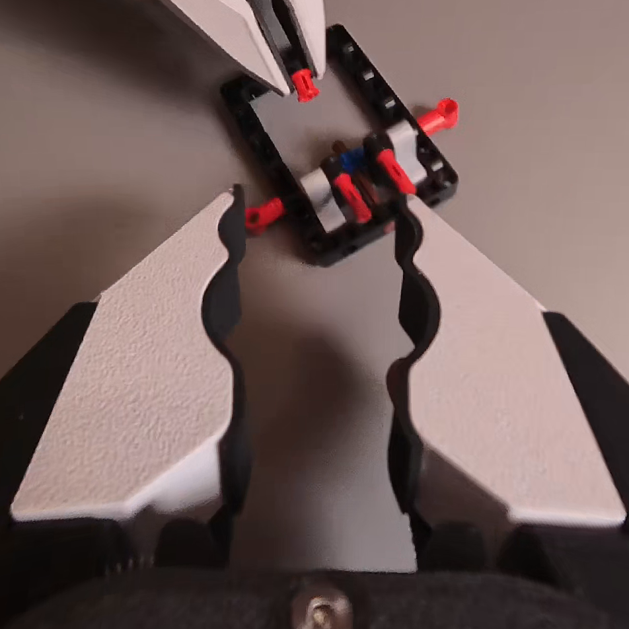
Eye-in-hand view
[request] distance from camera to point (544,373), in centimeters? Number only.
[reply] 8.1
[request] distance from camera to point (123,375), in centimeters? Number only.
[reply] 8.2
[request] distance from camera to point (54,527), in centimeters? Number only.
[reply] 6.5
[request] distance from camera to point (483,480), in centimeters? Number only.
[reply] 6.8
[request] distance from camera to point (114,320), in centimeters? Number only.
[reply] 9.1
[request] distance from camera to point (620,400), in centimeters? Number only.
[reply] 7.8
